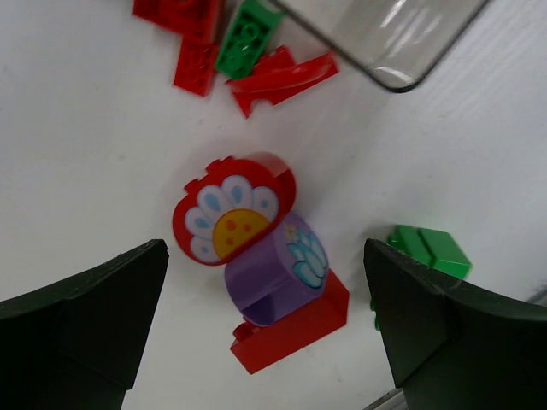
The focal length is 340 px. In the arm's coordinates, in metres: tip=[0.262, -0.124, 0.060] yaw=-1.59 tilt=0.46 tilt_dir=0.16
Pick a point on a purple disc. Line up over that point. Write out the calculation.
Purple disc: at (276, 272)
Where the gripper would land: (263, 242)
Error right in the picture ~ 0.006 m
Error up in the picture ~ -0.009 m
Picture right, in the arm's axes = (cos(yaw), sin(yaw)) = (cos(-1.59), sin(-1.59)) = (-0.019, -1.000)
Picture up, in the arm's axes = (-sin(yaw), cos(yaw)) = (1.000, -0.019)
Move = error right * picture right + error up * picture up = 0.006 * (-0.019, -1.000) + (-0.009) * (1.000, -0.019) = (-0.009, -0.006) m
New position = tip + move = (0.262, -0.124) + (-0.009, -0.006) = (0.253, -0.130) m
Distance to move = sqrt((-0.009)**2 + (-0.006)**2) = 0.011 m
Already lined up (within 0.02 m)? 0.011 < 0.02, so yes
